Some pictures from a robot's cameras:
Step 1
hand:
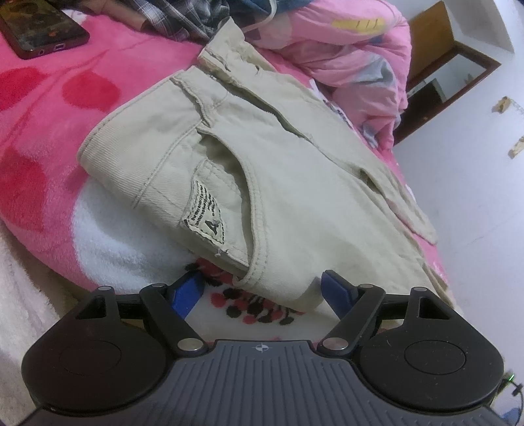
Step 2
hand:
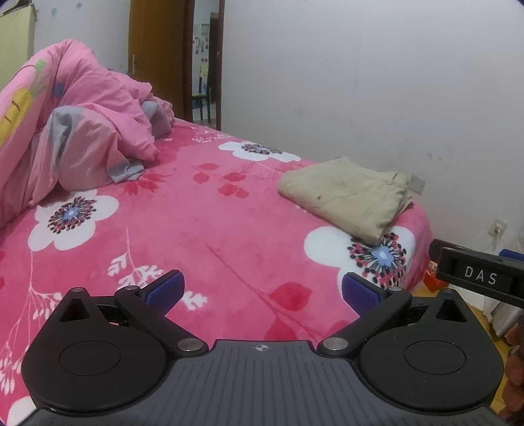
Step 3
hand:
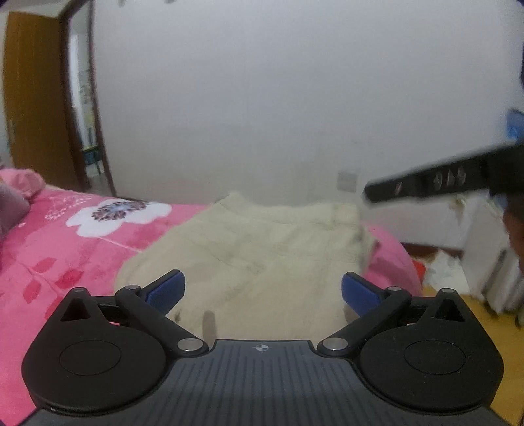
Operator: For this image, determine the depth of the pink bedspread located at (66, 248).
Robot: 0.333 meters
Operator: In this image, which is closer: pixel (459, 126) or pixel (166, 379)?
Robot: pixel (166, 379)
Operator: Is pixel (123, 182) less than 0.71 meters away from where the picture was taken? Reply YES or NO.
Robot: NO
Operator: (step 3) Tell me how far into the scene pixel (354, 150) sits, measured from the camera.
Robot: 0.927 meters
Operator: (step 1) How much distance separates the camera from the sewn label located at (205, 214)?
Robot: 0.133 meters
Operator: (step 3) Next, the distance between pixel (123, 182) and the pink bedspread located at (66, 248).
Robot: 1.532 meters
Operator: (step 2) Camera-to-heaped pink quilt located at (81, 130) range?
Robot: 0.432 meters
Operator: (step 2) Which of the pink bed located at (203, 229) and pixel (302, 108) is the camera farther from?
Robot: pixel (302, 108)
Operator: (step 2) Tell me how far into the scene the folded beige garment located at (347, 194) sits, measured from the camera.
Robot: 0.458 meters
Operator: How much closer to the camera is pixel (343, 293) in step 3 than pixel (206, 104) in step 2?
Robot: 3.151 meters
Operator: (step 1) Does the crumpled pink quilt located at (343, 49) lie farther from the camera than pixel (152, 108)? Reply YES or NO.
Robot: YES
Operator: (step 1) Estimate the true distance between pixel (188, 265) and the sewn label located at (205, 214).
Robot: 0.037 meters
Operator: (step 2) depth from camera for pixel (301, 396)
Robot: 0.043 meters
